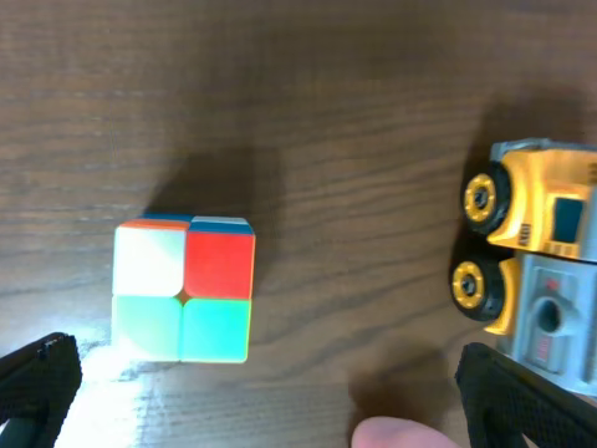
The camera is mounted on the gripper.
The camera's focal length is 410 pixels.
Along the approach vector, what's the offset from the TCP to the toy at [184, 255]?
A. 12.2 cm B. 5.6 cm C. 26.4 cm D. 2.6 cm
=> B
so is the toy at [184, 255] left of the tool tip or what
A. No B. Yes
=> B
